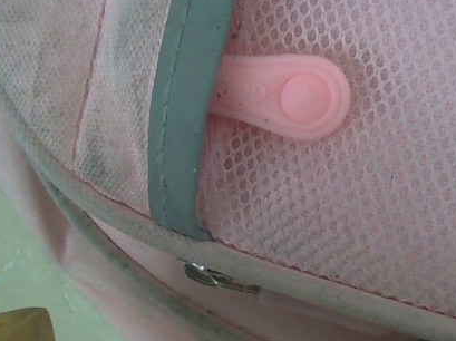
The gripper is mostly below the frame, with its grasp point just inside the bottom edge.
Prompt: Quick one: fingertip distance to the backpack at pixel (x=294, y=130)? In centimetres, please.
Response: about 4.8 centimetres

